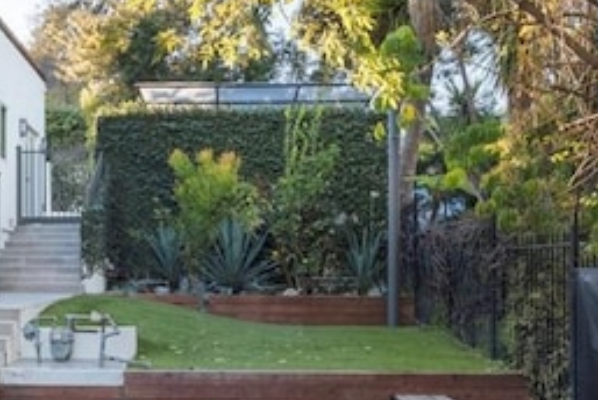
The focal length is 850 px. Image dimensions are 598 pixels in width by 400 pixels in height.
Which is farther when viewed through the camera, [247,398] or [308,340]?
[308,340]

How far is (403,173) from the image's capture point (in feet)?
50.6

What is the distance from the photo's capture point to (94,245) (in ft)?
45.0

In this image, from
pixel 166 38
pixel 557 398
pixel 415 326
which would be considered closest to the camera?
pixel 166 38

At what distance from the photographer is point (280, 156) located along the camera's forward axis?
590 inches

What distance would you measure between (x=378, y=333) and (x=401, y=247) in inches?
93.2

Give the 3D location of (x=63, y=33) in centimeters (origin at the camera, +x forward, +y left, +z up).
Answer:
(3322, 938, 664)

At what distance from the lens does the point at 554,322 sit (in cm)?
803

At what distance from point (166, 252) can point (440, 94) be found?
9.17m

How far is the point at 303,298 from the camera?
13.1 metres

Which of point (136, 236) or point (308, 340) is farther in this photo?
point (136, 236)

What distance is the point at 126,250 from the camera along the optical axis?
14.3m

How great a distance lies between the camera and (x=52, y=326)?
9.14m

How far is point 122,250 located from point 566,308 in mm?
8440

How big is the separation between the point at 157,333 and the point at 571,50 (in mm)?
5430

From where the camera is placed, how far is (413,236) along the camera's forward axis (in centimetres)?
1392

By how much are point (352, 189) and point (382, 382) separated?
22.3 ft

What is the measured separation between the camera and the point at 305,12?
795 cm

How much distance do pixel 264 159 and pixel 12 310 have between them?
6825 millimetres

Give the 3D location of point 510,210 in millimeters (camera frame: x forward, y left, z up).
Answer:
(9326, -2167, -119)

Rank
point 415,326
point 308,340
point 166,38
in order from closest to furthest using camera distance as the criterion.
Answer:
point 166,38 < point 308,340 < point 415,326

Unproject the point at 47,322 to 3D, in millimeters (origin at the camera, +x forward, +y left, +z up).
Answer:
(9523, 2903, -1415)

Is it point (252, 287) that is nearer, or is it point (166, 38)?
point (166, 38)
